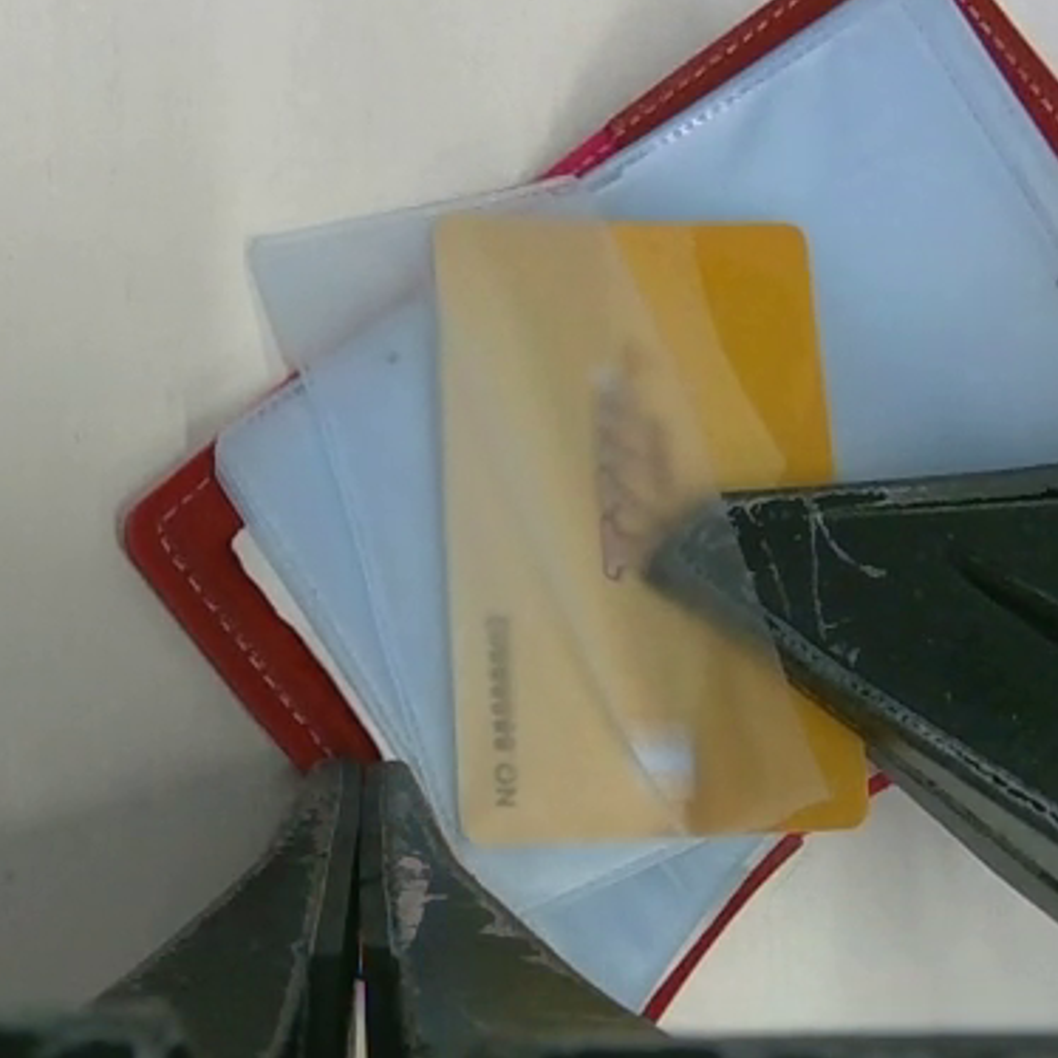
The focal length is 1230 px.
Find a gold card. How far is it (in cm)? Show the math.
Position in the image: (626, 329)
Endpoints: (633, 224), (665, 832)
Apparent size = sqrt((665 - 633)^2 + (832 - 224)^2) = 609 px
Actual size: about 8.1 cm
Distance from the camera = focal length * actual size / apparent size = 1230 * 8.1 / 609 = 16.4 cm
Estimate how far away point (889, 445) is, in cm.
16.9
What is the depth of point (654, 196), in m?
0.169
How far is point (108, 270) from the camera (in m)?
0.139
